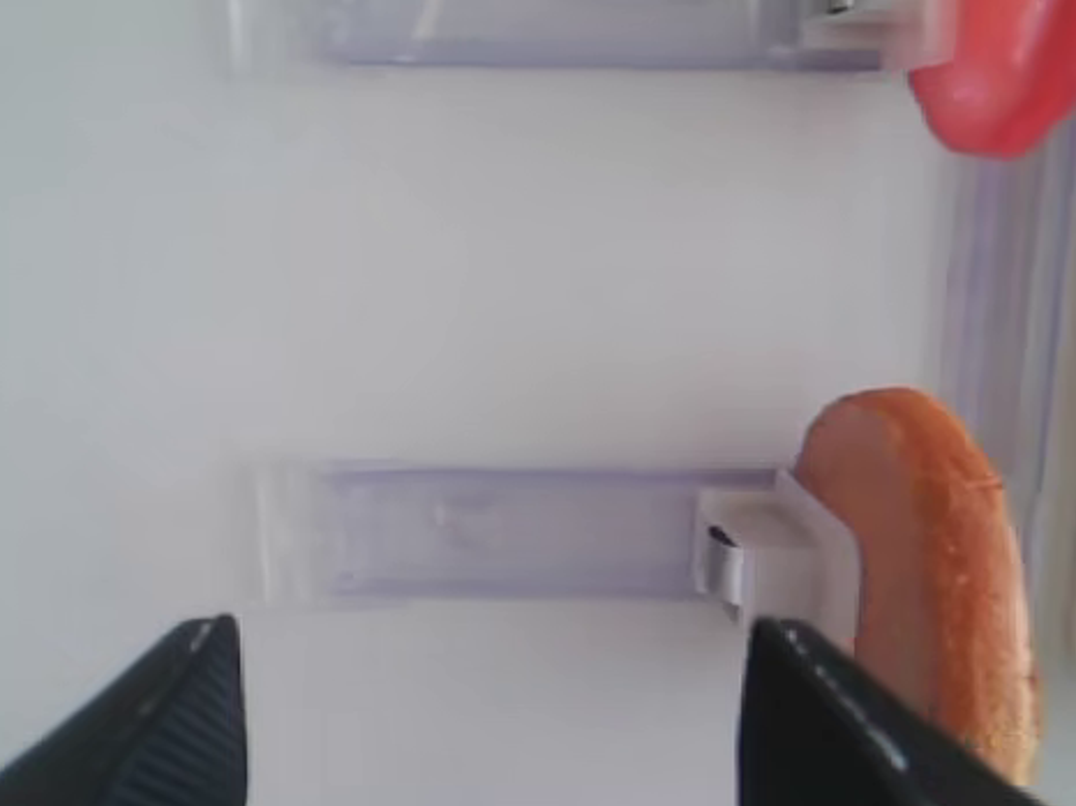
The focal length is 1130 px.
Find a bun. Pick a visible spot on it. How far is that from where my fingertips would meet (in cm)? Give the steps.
Where the fingertips would meet: at (497, 662), depth ≈ 12.1 cm
Bun: at (887, 458), depth ≈ 20.4 cm
Forward = object depth - fingertip depth = 20.4 - 12.1 = 8.3 cm
Right of the fingertips ≈ 7.1 cm
Down from the fingertips ≈ -1.8 cm
Distance = √(forward² + right² + down²) = √(8.3² + 7.1² + (-1.8)²) = 11.1 cm
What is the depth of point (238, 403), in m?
0.275
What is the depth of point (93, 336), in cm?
27.1
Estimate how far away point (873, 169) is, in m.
0.268
